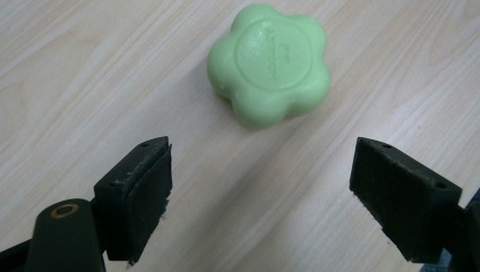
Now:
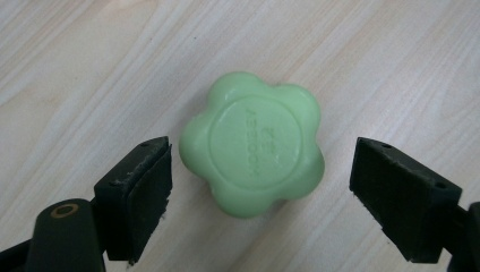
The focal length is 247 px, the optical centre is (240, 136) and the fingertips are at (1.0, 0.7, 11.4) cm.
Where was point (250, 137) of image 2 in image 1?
[269, 50]
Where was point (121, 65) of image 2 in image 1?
[155, 13]
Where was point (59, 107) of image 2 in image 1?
[98, 46]
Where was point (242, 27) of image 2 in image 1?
out of view
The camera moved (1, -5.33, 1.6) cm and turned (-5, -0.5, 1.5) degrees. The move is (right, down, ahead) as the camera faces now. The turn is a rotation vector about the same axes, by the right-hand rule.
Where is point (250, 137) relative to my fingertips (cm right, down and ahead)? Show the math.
Same point in image 1: (269, 50)
Lens distortion: small
Without the rotation = (269, 50) rotated by (5, 0.5, -1.5) degrees = (270, 24)
Disparity in y = 24 − 137 = -113 px
Pixels from centre = 24 − 136 = -112 px
Depth = (focal length × move down − pixels from centre × move ahead) ÷ disparity = (247 × (-5.33) − (-112) × 1.6) ÷ (-113) = (-1316.51 − (-179.2)) ÷ (-113) = -1137.31 ÷ (-113) = 10.1 cm
Right of the camera = (x − centre x) × depth ÷ focal length = (250 − 240) × 10.1 ÷ 247 = 0.4 cm
Down from the camera = (y − centre y) × depth ÷ focal length = (137 − 136) × 10.1 ÷ 247 = 0.0 cm
Offset = (right, down, depth) − fingertips = (0.4, 0.0, 10.1) − (1.0, 0.7, 11.4) = (-0.6, -0.7, -1.3) cm
Between the fingers? maybe
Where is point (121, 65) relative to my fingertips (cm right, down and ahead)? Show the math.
Same point in image 1: (155, 13)
Lens distortion: small
Without the rotation = (155, 13) rotated by (5, 0.5, -1.5) degrees = (150, -12)
Disparity in y = -12 − 65 = -77 px
Pixels from centre = -12 − 136 = -148 px
Depth = (focal length × move down − pixels from centre × move ahead) ÷ disparity = (247 × (-5.33) − (-148) × 1.6) ÷ (-77) = (-1316.51 − (-236.8)) ÷ (-77) = -1079.71 ÷ (-77) = 14.0 cm
Right of the camera = (x − centre x) × depth ÷ focal length = (121 − 240) × 14.0 ÷ 247 = -6.7 cm
Down from the camera = (y − centre y) × depth ÷ focal length = (65 − 136) × 14.0 ÷ 247 = -4.0 cm
Offset = (right, down, depth) − fingertips = (-6.7, -4.0, 14.0) − (1.0, 0.7, 11.4) = (-7.7, -4.7, 2.6) cm
Between the fingers? no
